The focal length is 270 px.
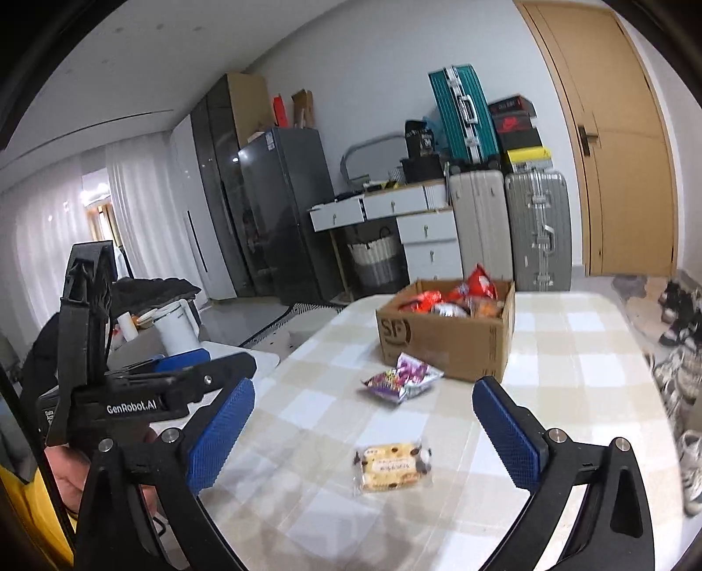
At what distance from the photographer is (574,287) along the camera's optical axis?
4.947 feet

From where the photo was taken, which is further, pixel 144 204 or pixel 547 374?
pixel 144 204

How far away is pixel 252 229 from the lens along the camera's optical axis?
99.34 inches

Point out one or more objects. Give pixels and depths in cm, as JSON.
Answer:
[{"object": "checked table", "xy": [584, 374], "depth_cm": 32.4}, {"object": "pale yellow pastry packet", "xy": [394, 467], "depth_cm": 28.2}, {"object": "cardboard box", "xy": [443, 347], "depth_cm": 40.0}, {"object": "kettle", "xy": [178, 325], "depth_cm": 90.2}, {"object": "purple snack bag", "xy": [402, 379], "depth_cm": 40.0}]

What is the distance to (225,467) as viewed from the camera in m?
0.330

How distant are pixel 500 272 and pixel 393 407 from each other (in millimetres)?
1416

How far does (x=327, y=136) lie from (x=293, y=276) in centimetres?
135.8

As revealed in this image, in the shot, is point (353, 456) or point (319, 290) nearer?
point (353, 456)

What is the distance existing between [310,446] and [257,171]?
2.357 metres

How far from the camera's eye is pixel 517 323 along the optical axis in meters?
0.516

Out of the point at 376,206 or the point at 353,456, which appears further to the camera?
the point at 376,206

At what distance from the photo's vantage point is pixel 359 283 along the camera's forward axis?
7.188 ft

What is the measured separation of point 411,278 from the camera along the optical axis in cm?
186.7

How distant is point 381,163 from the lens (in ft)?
6.563

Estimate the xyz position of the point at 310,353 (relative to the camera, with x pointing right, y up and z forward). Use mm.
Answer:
(-121, -113, 599)

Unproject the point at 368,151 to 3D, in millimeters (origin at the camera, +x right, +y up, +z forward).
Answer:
(41, 1276, 2007)

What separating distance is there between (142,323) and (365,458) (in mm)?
1438

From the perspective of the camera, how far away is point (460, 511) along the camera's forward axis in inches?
8.47
